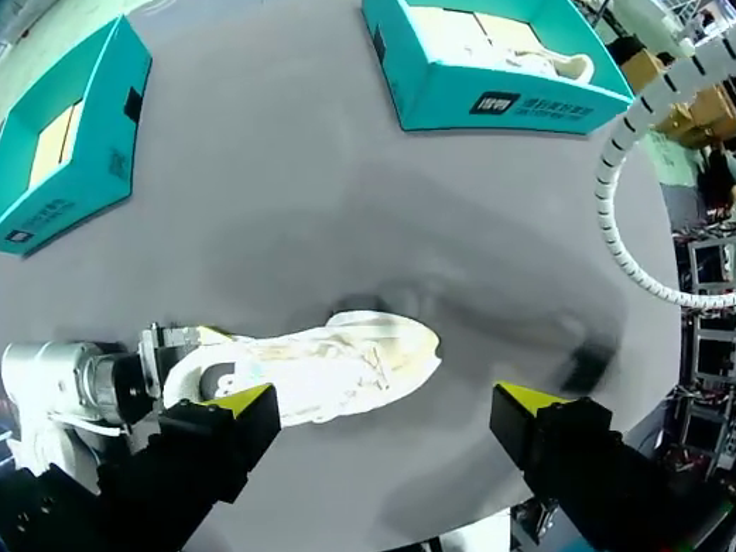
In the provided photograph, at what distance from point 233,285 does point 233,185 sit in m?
0.126

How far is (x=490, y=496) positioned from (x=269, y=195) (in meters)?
0.539

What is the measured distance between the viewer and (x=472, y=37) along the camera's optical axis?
299mm

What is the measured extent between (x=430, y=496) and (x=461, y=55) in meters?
0.605

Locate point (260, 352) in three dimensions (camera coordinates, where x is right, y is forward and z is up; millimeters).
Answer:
(-106, 274, -74)

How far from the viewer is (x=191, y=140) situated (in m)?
0.337

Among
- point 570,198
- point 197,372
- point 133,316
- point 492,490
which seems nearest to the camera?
point 197,372

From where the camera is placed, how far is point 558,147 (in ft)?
1.276

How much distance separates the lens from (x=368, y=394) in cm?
27.8

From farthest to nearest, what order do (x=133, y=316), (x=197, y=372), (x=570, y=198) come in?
(x=570, y=198) → (x=133, y=316) → (x=197, y=372)

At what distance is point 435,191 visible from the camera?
1.190 feet

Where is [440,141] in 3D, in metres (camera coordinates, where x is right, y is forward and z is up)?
(0.095, 0.368, 0.182)

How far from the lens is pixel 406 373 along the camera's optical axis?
28.1cm

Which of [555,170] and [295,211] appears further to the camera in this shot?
[555,170]

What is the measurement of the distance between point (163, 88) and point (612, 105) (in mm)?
705

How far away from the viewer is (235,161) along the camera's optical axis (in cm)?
34.2

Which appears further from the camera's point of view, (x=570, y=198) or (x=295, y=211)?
(x=570, y=198)

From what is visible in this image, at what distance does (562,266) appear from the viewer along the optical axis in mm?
376

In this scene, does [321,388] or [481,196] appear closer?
[321,388]

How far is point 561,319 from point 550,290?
5.1 centimetres

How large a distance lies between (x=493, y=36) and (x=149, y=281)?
1.906 feet

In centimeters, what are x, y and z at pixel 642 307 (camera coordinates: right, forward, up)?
(52.4, 39.3, -5.8)

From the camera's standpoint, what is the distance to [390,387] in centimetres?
27.9
